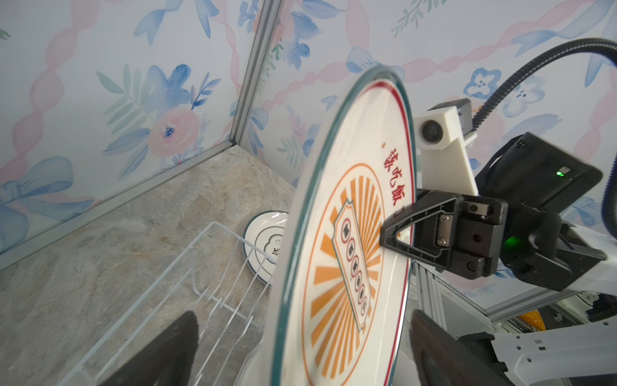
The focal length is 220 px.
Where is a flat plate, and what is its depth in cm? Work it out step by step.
Location: (267, 244)
Opposite edges: (254, 273), (269, 211)
Span in the image = √((269 − 254)² + (273 − 211)²) = 64 px
Physical span ≈ 14.8 cm
Depth = focal length × physical span ÷ span in the image = 220 × 14.8 ÷ 64 = 50.9 cm
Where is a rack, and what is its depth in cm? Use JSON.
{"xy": [214, 230], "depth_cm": 46.6}
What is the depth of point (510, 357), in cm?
37.3
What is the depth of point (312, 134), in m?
0.654
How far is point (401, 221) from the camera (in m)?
0.181
